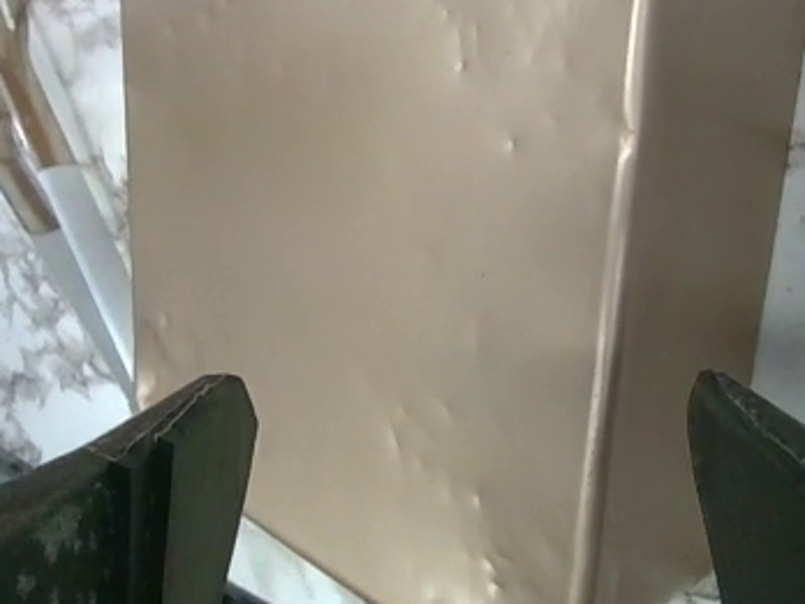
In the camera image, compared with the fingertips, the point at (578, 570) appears lower.
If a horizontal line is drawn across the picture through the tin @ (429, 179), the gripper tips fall below it.
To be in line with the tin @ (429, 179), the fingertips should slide 0.9 cm left.
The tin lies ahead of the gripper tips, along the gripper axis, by 5.8 cm.
